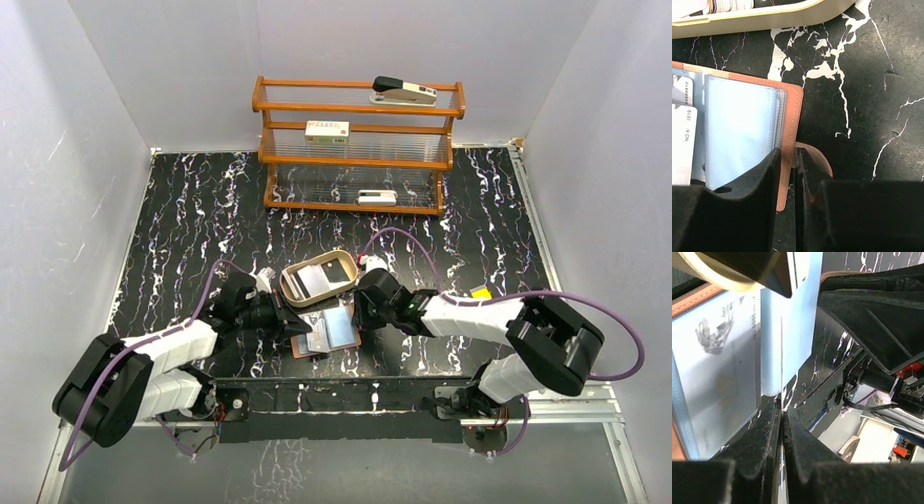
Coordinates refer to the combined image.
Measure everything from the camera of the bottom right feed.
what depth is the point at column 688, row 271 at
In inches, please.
2.7 in
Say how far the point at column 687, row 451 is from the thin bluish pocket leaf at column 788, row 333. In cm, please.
9.3 cm
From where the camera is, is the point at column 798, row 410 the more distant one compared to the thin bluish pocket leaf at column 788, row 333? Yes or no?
yes
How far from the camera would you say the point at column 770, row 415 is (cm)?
12.5 cm
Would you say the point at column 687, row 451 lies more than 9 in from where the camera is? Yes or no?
no
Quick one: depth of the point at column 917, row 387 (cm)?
45.6 cm
